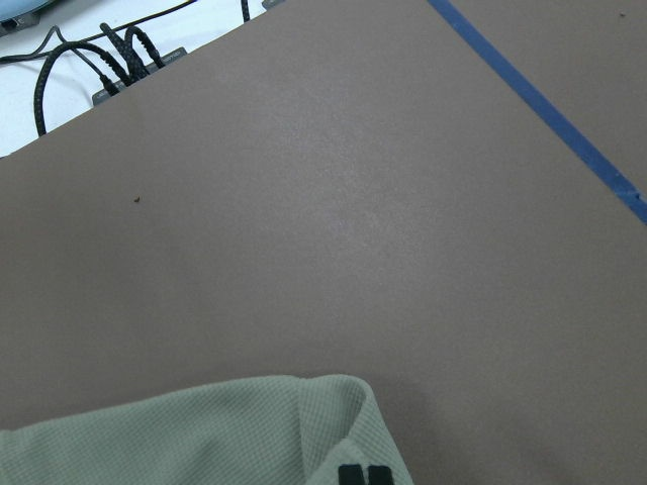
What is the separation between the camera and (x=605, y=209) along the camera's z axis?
0.744ft

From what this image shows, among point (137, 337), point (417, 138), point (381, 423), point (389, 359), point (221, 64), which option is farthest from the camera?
point (221, 64)

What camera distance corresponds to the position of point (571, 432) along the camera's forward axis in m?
0.194

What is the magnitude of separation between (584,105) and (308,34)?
0.545 ft

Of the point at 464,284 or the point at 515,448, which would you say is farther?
the point at 464,284

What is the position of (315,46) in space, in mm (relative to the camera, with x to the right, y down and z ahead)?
(-6, -121, 291)

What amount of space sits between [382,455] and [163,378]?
11.1cm

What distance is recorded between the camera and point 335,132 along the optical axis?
0.265 m

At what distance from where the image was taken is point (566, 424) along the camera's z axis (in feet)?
0.640

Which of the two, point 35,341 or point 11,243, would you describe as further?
point 11,243

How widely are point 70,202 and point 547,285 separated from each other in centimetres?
26.1

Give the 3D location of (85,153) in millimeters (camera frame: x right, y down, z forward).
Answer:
(-145, -54, 284)

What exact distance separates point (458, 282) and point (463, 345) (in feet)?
0.097

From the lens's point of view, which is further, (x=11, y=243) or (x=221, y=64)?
(x=221, y=64)

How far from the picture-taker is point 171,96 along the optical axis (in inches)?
11.47

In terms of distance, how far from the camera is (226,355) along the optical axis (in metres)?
0.226

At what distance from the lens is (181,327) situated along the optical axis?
0.768ft

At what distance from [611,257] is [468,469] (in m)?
0.117

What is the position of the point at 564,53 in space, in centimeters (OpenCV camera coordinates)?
(13.6, -10.6, 26.4)

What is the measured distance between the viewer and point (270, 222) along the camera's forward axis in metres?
0.249

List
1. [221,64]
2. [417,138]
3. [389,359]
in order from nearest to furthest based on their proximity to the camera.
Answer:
[389,359] < [417,138] < [221,64]

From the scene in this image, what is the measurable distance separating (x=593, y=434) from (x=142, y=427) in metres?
0.198

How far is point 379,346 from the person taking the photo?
0.713 ft
